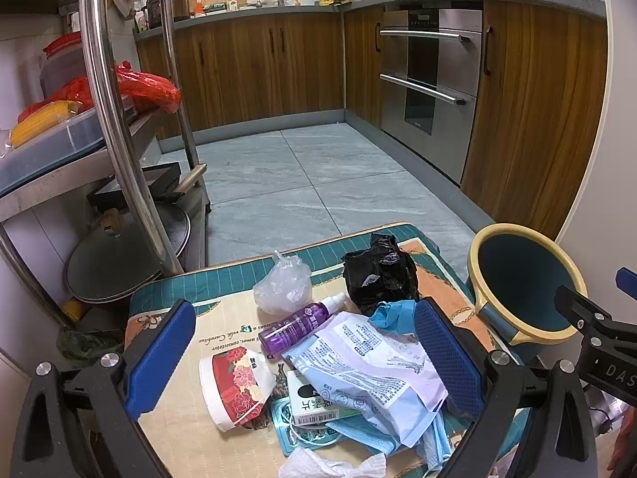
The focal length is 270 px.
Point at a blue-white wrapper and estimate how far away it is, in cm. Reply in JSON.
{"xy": [368, 375], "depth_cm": 22.0}
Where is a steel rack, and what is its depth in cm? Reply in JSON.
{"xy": [106, 92], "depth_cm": 22.7}
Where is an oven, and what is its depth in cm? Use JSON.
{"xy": [430, 79], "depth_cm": 78.9}
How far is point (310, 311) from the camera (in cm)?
32.2
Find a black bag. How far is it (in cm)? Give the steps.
Position in the image: (379, 273)
Opposite edges: (345, 284), (414, 261)
Size in pixels = √((414 − 345)² + (284 − 261)²) = 73 px
True size ≈ 9.3 cm
Distance from the camera = focal length × true size ÷ size in pixels = 270 × 9.3 ÷ 73 = 34.4 cm
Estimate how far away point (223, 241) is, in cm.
82.8
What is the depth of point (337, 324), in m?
0.301
